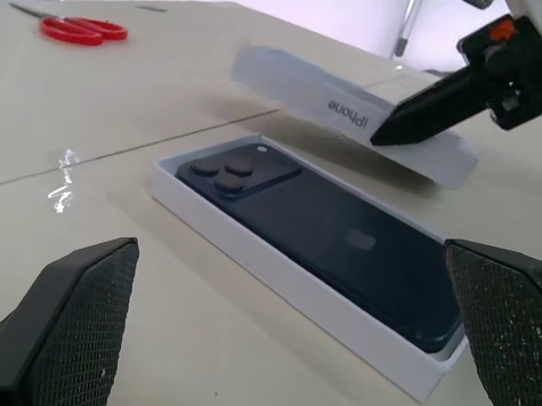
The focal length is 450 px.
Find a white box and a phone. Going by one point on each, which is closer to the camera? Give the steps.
White box: pixel (317, 96), depth ≈ 30.6 cm
Phone: pixel (363, 233), depth ≈ 21.9 cm
Comparison: 21.9 < 30.6
Answer: phone
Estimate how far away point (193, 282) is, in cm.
20.2
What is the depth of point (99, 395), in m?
0.08
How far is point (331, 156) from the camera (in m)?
0.34
